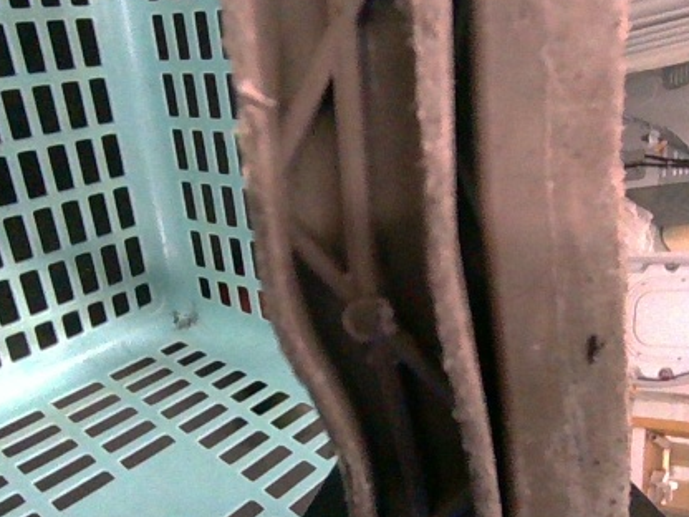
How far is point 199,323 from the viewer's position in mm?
373

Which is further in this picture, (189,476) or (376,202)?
(189,476)

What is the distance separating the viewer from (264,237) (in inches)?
2.95

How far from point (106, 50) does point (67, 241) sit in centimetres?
9.2

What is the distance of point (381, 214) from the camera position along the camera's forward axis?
0.075 metres

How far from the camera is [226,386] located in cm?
33.5

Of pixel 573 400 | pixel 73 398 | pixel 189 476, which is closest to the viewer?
pixel 573 400

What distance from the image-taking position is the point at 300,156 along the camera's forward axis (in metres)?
0.075

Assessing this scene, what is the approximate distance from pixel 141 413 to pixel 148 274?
0.079m

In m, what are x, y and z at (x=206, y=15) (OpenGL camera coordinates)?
(-0.060, 0.106, -0.298)

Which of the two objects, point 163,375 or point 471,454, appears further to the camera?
point 163,375

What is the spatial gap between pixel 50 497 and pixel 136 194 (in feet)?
0.496

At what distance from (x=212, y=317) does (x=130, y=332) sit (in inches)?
1.71

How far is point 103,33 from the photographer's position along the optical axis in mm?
319

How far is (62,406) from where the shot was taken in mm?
325

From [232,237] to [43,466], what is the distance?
0.135 meters

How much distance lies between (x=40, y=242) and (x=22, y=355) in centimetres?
5.4

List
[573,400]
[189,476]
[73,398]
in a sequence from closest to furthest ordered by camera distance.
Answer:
[573,400]
[189,476]
[73,398]

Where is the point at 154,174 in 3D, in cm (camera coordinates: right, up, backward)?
(-9.7, 4.3, -35.2)

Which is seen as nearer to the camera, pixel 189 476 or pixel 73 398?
pixel 189 476

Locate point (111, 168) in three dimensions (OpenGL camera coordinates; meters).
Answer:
(-0.114, 0.044, -0.338)

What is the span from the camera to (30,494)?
0.899ft

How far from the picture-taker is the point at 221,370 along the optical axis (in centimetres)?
34.6
